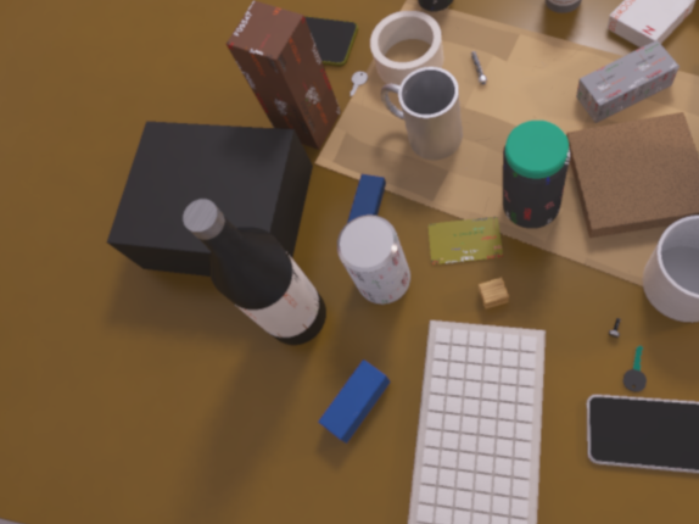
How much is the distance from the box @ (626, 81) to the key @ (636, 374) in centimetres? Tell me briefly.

roughly 35.2 centimeters

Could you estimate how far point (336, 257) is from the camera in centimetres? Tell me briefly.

The camera is 87.0 centimeters from point (336, 257).

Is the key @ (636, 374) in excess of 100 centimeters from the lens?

No

